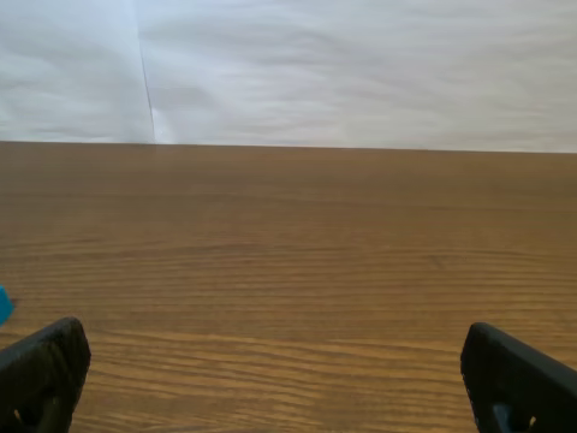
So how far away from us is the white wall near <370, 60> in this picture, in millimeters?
Somewhere near 559 millimeters.

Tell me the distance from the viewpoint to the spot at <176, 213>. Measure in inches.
It's roughly 18.3 inches from the lens.

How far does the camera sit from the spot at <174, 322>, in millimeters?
Somewhere near 323 millimeters.

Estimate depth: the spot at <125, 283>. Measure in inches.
About 14.2 inches.

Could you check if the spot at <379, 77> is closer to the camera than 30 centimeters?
no

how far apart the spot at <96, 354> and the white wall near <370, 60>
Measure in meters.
It's about 0.494 meters.

